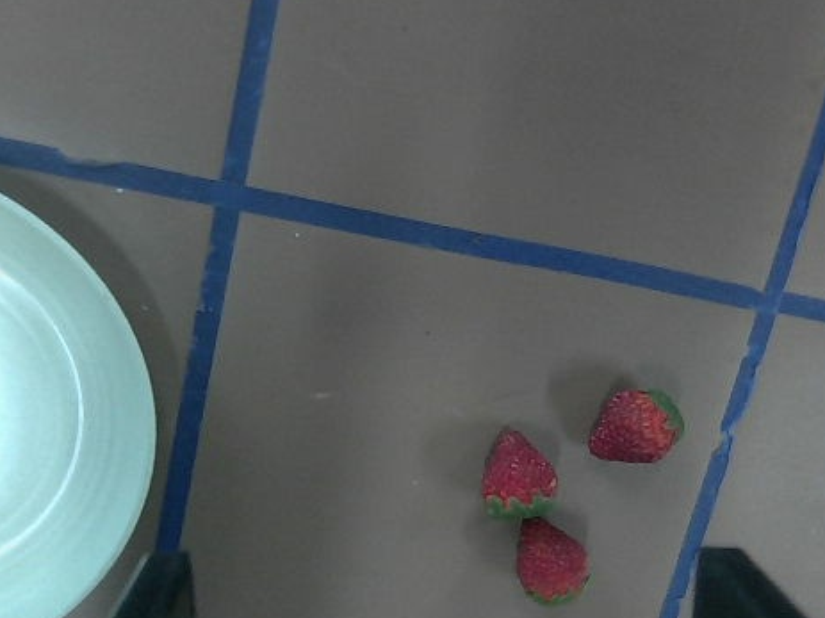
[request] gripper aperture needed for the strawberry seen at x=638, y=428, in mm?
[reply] 35 mm
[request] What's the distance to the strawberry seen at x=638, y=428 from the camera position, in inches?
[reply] 13.5 in
